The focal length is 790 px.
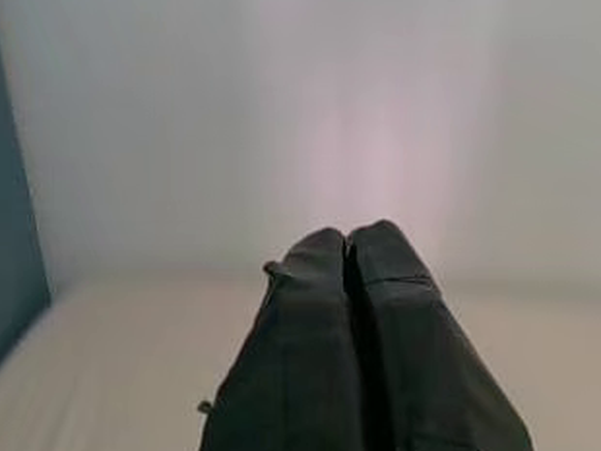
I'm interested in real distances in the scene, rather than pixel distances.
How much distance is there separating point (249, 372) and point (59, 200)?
820 millimetres

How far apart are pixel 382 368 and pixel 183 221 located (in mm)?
780

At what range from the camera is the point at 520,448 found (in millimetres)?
72

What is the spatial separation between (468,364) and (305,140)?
2.376 feet

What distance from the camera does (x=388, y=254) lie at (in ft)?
0.294

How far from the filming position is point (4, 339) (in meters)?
0.825

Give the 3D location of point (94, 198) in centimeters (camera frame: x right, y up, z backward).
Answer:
(-21.8, 2.9, -84.8)

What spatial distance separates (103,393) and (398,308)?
66.4 centimetres

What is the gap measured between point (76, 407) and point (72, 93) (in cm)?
31.2

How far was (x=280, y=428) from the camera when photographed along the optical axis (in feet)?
0.225

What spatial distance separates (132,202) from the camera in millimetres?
843

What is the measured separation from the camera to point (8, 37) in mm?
791

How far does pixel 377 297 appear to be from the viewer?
0.271ft

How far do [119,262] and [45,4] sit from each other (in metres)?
0.284

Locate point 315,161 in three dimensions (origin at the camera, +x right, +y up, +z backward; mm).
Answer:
(15, 64, -802)

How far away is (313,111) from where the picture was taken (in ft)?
2.565

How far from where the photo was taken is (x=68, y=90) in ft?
2.635

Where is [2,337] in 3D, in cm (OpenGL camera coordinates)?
(-30.3, -11.4, -82.0)
